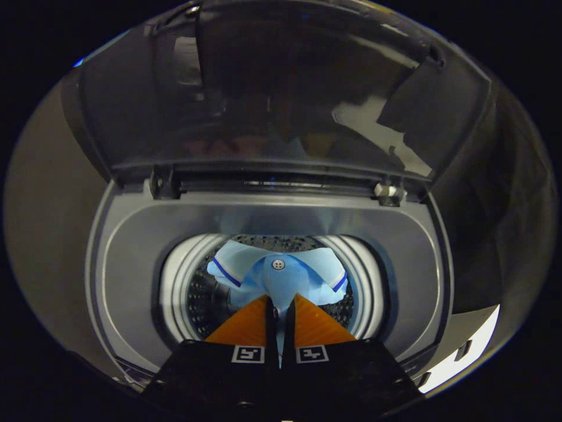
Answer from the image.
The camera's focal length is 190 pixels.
Compute the depth of the spot at (220, 333) in camera coordinates. around 8.1 cm
From the camera's viewpoint, is the spot at (228, 346) closer in than the spot at (245, 330)? Yes or no? yes
Tell me the distance between the spot at (287, 303) and the spot at (323, 337). around 5.5 cm
Give me the range from the camera to the spot at (323, 337). around 7.8 cm
Camera distance of the spot at (220, 272)? around 16.8 cm
